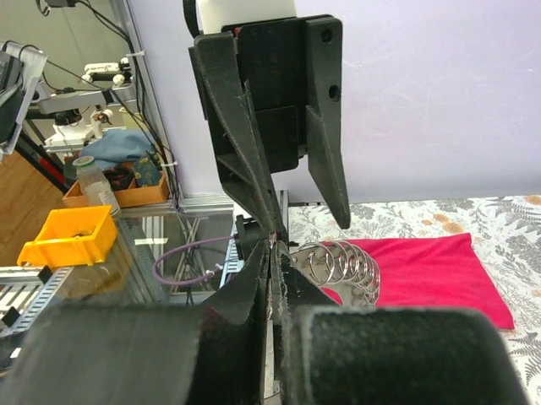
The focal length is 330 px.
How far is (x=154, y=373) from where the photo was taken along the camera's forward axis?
3.0cm

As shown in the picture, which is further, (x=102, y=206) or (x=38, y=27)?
(x=38, y=27)

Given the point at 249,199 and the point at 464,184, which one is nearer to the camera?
the point at 249,199

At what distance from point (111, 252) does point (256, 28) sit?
0.700 meters

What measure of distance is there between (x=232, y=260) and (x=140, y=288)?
18.7 cm

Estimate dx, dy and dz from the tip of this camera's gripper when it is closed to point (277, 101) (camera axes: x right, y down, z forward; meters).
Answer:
(0.003, -0.084, 0.058)

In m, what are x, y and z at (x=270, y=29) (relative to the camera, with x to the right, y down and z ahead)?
(-0.002, -0.098, 0.181)

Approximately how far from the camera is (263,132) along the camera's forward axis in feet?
0.713

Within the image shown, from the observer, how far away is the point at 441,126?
30.38 inches

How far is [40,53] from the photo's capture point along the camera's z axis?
0.532 m

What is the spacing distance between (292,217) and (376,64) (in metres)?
0.384

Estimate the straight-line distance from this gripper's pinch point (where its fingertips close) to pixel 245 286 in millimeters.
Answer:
58

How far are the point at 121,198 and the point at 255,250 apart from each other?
0.833 metres

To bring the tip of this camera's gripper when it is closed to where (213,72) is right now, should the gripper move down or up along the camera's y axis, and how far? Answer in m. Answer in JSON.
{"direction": "up", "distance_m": 0.089}

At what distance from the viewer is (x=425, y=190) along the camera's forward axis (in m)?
0.871

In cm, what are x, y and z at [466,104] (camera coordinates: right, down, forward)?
(43.5, -23.1, 74.0)

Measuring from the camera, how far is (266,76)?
0.195 meters

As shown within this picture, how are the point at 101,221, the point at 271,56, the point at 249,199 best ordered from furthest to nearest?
1. the point at 101,221
2. the point at 249,199
3. the point at 271,56

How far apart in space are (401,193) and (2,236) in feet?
6.713

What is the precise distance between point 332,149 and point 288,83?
2.01 inches

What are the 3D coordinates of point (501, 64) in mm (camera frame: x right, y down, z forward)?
(481, -300, 689)

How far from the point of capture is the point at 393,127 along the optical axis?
77.9 centimetres

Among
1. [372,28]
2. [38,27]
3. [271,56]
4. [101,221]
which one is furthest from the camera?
[38,27]

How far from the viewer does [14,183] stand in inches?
78.85

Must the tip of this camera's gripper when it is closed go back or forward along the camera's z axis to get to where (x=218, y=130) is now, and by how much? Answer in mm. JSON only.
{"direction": "forward", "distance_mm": 58}

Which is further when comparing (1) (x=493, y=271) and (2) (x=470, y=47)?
(2) (x=470, y=47)

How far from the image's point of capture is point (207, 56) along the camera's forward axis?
0.170 metres
